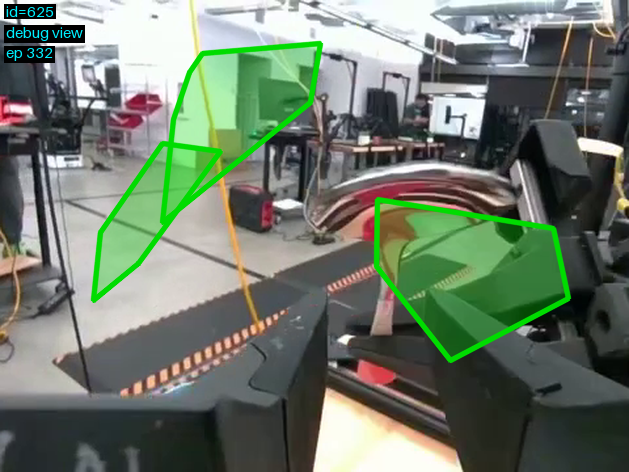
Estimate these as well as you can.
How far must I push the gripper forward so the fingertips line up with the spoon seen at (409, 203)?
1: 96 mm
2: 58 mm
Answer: 2
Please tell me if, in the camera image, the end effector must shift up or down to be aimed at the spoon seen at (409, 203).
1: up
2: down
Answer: 1
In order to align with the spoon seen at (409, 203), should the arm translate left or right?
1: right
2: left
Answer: 1
